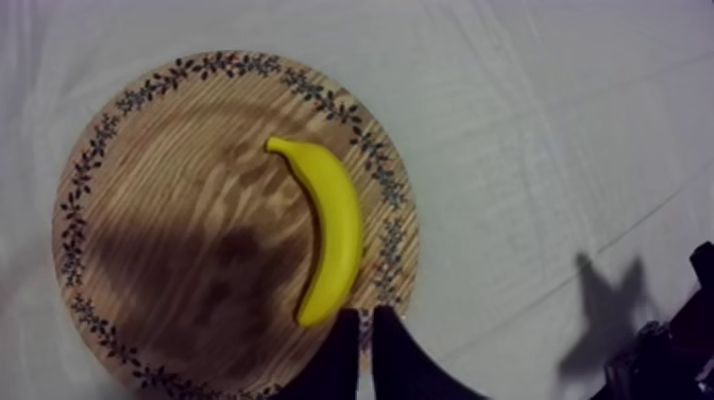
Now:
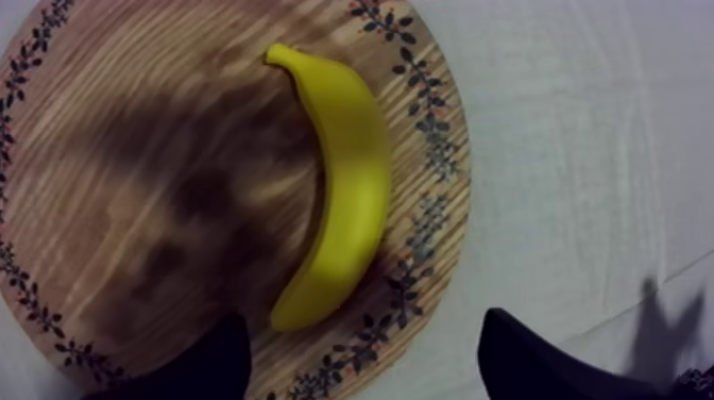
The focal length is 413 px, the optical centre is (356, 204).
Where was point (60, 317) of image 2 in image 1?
[135, 350]
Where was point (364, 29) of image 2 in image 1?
[327, 118]
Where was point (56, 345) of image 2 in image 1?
[134, 372]
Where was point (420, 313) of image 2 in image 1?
[399, 301]
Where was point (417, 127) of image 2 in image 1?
[372, 177]
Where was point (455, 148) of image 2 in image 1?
[400, 186]
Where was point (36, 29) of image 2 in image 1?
[92, 140]
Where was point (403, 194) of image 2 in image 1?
[371, 222]
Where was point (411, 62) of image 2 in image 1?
[361, 135]
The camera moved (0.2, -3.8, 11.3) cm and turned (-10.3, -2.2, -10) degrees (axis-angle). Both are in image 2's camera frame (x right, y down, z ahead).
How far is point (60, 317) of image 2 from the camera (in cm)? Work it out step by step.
Match in image 1: (135, 350)
Lens distortion: too large to triangulate
Estimated depth ≈ 21.2 cm
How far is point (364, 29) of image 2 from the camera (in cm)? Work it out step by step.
Match in image 1: (327, 118)
Lens distortion: too large to triangulate
Estimated depth ≈ 22.3 cm
